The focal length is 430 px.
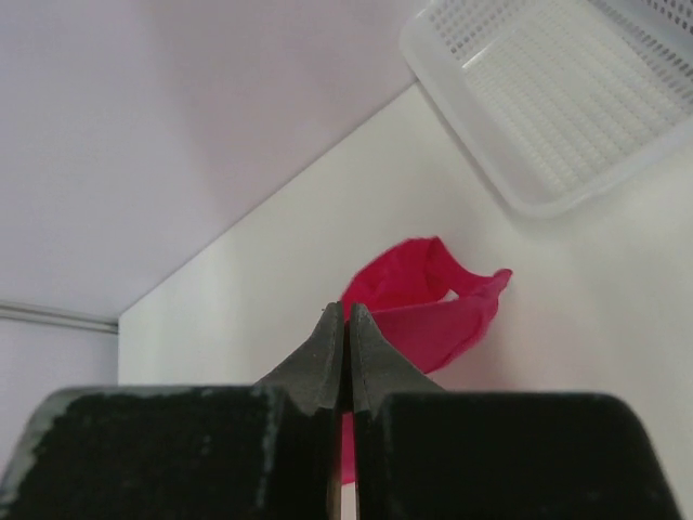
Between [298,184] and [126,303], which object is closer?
[298,184]

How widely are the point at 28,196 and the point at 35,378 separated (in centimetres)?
44.4

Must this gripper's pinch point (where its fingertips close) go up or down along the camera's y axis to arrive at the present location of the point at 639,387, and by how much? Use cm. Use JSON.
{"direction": "down", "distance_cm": 10.2}

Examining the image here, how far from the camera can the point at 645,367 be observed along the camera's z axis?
1.313 feet

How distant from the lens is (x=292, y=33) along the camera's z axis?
1.863 feet

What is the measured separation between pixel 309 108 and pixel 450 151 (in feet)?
0.781

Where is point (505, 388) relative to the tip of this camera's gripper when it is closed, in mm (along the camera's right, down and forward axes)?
(173, 123, 322)

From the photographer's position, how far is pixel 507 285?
501 mm

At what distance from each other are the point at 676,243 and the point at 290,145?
557 millimetres

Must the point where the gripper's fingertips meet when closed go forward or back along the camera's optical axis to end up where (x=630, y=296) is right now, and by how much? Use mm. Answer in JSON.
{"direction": "forward", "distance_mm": 274}

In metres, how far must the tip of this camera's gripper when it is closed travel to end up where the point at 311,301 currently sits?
0.536

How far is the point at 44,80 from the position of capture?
0.531 metres

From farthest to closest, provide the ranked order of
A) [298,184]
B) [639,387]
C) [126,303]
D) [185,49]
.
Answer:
[126,303], [298,184], [185,49], [639,387]

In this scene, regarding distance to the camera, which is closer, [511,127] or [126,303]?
[511,127]

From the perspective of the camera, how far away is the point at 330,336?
0.353 feet

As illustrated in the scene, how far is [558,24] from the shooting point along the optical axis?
0.568m

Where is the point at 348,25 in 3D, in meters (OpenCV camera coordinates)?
(-0.005, -0.328, 0.581)

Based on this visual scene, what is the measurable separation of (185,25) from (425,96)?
0.349 metres

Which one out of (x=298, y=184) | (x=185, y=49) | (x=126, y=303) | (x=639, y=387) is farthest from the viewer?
(x=126, y=303)

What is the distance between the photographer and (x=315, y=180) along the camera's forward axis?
0.755 meters

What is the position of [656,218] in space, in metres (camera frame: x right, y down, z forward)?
(0.312, -0.046, 0.428)

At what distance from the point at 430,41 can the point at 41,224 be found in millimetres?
707

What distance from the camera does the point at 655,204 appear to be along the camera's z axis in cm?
43.2

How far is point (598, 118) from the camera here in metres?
0.499

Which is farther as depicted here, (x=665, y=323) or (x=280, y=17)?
(x=280, y=17)

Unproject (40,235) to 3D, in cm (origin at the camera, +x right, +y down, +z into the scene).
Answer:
(-55.5, -4.9, 74.7)

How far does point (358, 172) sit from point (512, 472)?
0.686m
